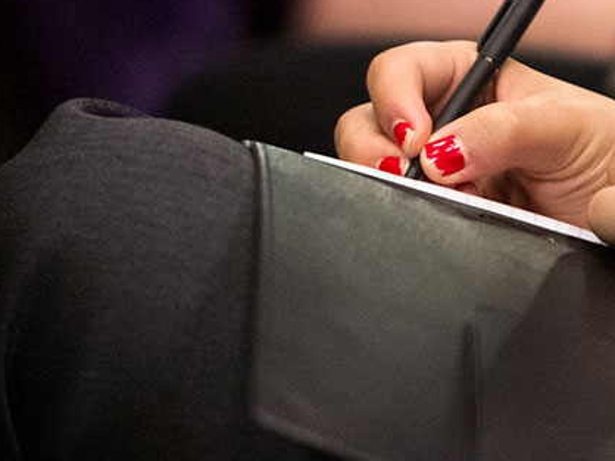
Let me know the depth of the spot at <22, 301>. Roughly is fine. Tell me briefly.

Somewhere near 0.42 meters.

Distance from the spot at <300, 296> to the pen clip at <499, 16>? Roughly is fine. Tell me briefly.

Close to 0.18 meters.

How far is the black pen from me, looking through this camera? Roughly is fine. Tell me briefly.

I'd estimate 0.55 meters.

How much farther from the camera is the pen clip at <499, 16> than the white paper page at <467, 199>? Roughly is fine. Tell me briefly.

0.09 meters more distance.

For the log: distance between the white paper page at <467, 199> and the spot at <22, 301>? Roughly is fine. Tell me briefly.

0.14 meters

